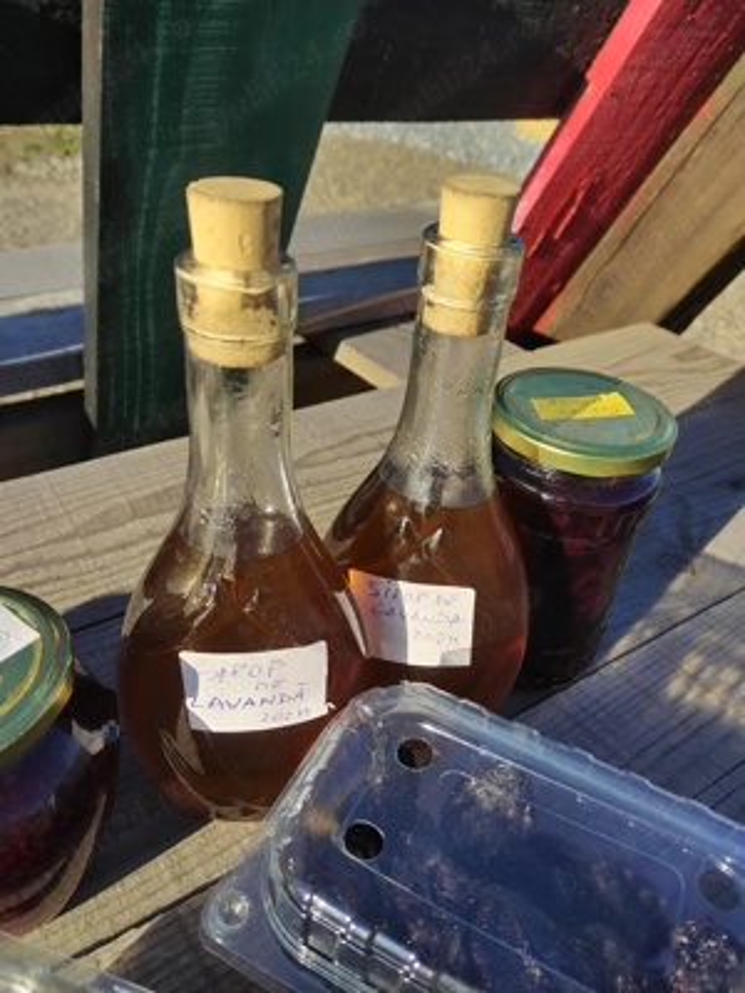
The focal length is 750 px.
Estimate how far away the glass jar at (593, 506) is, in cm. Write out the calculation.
Edges: (545, 366), (561, 684)
Real span ≈ 16.6 cm
Apparent span = √((561 - 545)² + (684 - 366)²) = 318 px
Depth = focal length × real span / apparent span = 750 × 16.6 / 318 = 39.2 cm
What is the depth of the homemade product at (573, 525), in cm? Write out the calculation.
Edges: (563, 368), (563, 684)
Real span ≈ 16.4 cm
Apparent span = 684 - 368 = 316 px
Depth = focal length × real span / apparent span = 750 × 16.4 / 316 = 38.9 cm
